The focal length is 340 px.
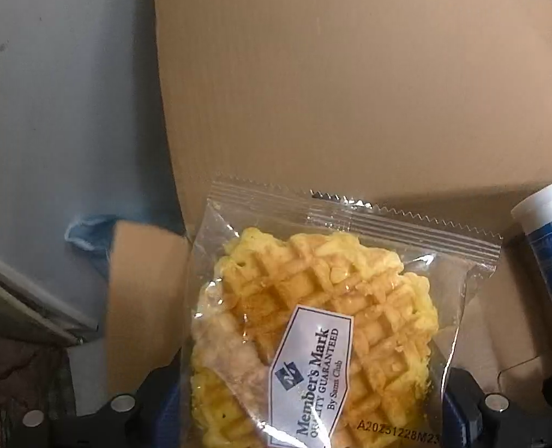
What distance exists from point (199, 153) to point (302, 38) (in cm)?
6.8

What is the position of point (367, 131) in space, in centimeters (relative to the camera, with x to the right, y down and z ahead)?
(4.0, -4.2, 14.2)

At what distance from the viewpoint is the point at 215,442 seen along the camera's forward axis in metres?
0.08

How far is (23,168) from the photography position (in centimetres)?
29.7

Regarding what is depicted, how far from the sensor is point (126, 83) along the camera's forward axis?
24.8 centimetres

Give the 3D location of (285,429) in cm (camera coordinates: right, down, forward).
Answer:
(0.2, 5.5, 7.8)

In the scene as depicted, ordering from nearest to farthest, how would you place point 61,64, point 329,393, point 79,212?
point 329,393
point 61,64
point 79,212

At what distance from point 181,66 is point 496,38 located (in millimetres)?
154

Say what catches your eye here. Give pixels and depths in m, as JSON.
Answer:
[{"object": "waffle pack", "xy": [313, 347], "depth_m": 0.087}]

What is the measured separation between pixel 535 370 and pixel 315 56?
24.3cm

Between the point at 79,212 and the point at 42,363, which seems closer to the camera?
the point at 79,212

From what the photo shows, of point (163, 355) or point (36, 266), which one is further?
point (36, 266)

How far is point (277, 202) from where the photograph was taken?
0.11 metres

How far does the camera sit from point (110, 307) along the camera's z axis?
0.353ft

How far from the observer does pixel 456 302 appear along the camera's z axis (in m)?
0.09

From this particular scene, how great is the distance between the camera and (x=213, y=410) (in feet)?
0.27

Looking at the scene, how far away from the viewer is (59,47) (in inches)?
7.99

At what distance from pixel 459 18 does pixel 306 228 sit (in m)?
0.13
